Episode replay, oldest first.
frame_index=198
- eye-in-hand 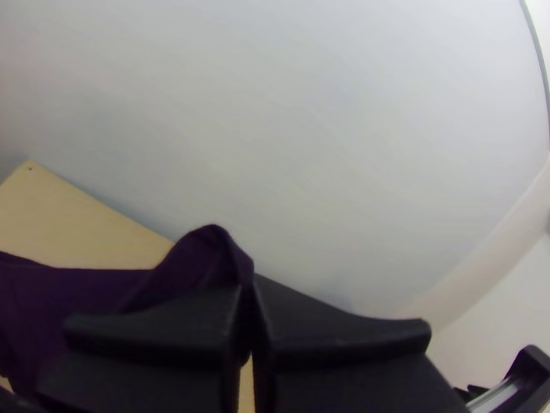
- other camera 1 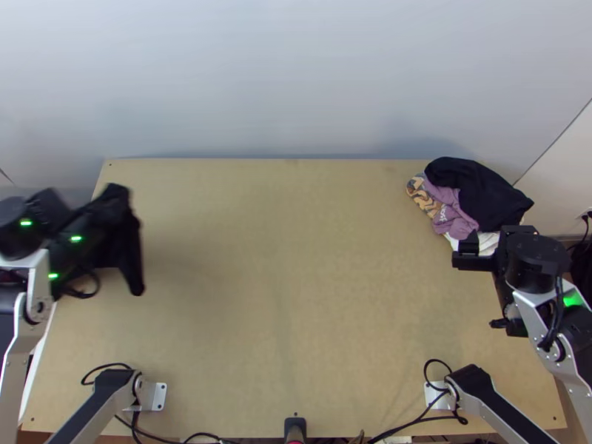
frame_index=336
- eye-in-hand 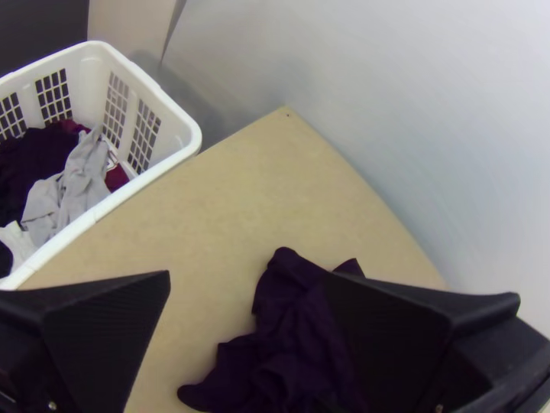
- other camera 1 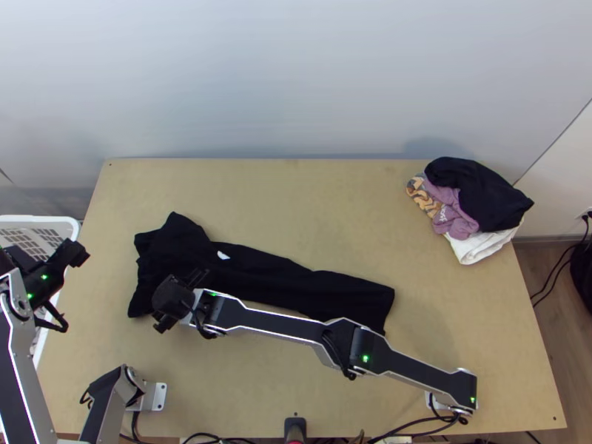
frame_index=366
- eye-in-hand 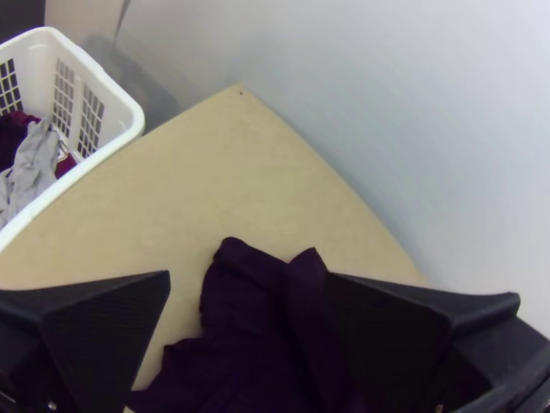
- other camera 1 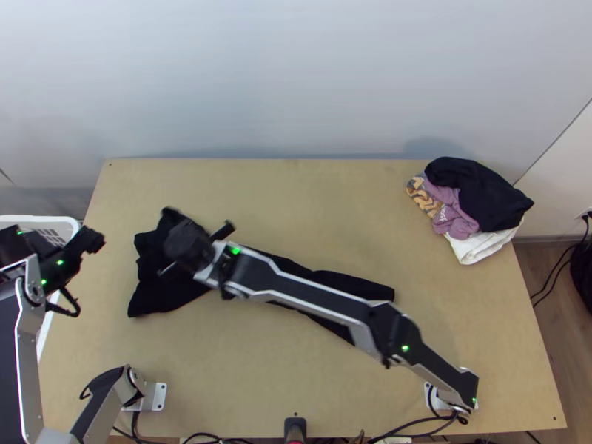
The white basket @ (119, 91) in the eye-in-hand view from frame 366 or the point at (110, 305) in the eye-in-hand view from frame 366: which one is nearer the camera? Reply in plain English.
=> Between the white basket @ (119, 91) in the eye-in-hand view from frame 366 and the point at (110, 305) in the eye-in-hand view from frame 366, the one closer to the camera is the point at (110, 305) in the eye-in-hand view from frame 366.
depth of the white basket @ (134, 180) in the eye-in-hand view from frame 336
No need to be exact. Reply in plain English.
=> The image puts the white basket @ (134, 180) in the eye-in-hand view from frame 336 at a depth of 0.32 metres.
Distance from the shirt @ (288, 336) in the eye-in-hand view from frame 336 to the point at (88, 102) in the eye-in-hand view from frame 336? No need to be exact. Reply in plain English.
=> The Euclidean distance from the point at (88, 102) in the eye-in-hand view from frame 336 to the shirt @ (288, 336) in the eye-in-hand view from frame 336 measures 0.64 metres.
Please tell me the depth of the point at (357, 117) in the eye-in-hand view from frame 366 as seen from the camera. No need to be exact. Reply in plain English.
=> Seen from the camera, the point at (357, 117) in the eye-in-hand view from frame 366 lies at a depth of 0.46 metres.
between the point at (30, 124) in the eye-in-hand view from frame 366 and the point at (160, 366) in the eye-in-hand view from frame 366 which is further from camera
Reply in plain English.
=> Seen from the camera, of the point at (30, 124) in the eye-in-hand view from frame 366 and the point at (160, 366) in the eye-in-hand view from frame 366 the further one is the point at (30, 124) in the eye-in-hand view from frame 366.
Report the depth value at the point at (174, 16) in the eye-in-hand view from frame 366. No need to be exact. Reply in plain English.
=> The estimated depth of the point at (174, 16) in the eye-in-hand view from frame 366 from the camera is 0.43 metres.
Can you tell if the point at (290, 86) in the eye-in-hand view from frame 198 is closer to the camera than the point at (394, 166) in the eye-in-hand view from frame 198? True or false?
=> True.
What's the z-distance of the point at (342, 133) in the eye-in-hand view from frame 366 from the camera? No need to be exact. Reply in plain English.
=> The estimated depth of the point at (342, 133) in the eye-in-hand view from frame 366 from the camera is 0.49 metres.
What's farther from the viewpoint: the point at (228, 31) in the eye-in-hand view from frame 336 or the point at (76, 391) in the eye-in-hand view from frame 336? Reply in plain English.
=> Comparing the point at (228, 31) in the eye-in-hand view from frame 336 with the point at (76, 391) in the eye-in-hand view from frame 336, the object at greater depth is the point at (228, 31) in the eye-in-hand view from frame 336.
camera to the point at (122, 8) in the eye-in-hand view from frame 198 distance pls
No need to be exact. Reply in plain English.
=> The camera sees the point at (122, 8) in the eye-in-hand view from frame 198 at a depth of 0.29 metres.
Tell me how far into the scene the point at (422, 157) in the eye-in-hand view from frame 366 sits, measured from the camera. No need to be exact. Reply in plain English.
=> From where the picture was taken, the point at (422, 157) in the eye-in-hand view from frame 366 is about 0.45 metres away.
